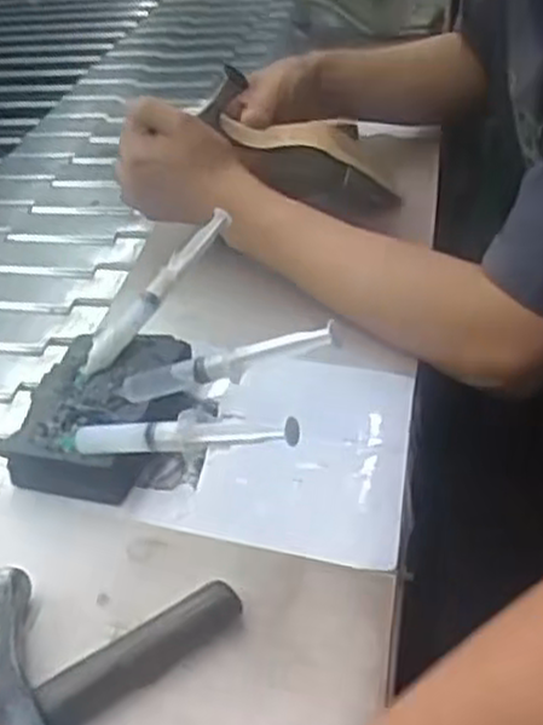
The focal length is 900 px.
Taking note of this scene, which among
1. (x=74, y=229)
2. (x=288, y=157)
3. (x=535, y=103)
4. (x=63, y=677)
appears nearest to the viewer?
(x=63, y=677)

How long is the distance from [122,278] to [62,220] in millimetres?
187

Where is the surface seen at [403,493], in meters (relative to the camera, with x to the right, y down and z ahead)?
(0.079, 0.078, 0.555)

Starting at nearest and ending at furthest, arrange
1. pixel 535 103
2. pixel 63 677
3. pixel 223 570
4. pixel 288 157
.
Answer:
pixel 63 677 < pixel 223 570 < pixel 535 103 < pixel 288 157

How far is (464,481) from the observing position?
0.808m

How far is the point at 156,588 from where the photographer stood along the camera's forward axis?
0.503 metres

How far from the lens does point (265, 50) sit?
140.4 centimetres

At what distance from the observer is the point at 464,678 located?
356mm

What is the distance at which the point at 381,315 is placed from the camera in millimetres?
635

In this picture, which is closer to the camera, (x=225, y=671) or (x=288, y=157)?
(x=225, y=671)

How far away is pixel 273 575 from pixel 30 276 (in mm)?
512

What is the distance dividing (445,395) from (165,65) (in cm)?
87.2

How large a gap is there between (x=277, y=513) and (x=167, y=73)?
101.7 cm

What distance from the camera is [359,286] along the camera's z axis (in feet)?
2.092

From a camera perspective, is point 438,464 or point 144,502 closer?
point 144,502

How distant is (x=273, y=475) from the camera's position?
1.853ft

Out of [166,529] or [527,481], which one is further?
[527,481]

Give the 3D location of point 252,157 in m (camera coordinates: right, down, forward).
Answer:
(-0.016, -0.171, 0.739)

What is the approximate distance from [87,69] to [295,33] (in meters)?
0.361

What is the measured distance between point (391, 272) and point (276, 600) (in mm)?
250

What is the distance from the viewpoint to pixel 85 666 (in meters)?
0.446

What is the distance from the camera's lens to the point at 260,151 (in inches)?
29.23

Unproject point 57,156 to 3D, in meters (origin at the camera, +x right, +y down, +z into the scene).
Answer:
(-0.276, -0.265, 1.127)
